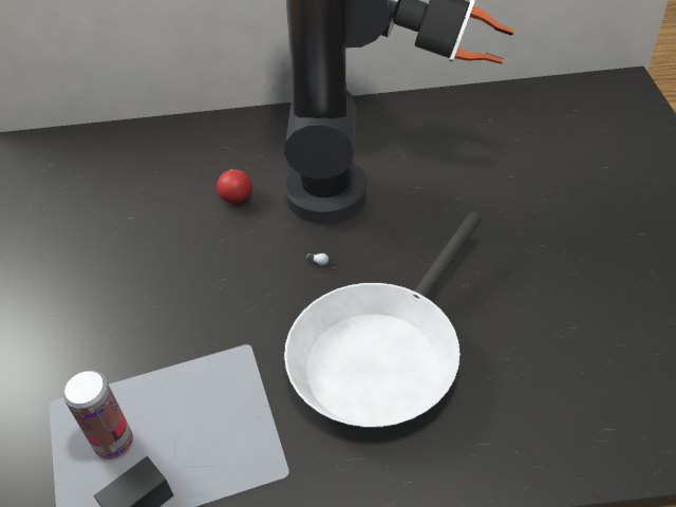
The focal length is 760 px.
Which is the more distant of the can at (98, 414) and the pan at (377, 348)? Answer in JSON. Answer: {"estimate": "pan"}
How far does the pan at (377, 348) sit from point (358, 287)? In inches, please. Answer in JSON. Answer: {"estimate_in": 3.7}
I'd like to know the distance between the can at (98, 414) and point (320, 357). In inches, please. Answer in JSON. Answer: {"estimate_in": 12.5}
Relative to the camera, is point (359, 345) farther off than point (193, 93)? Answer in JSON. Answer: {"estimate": false}
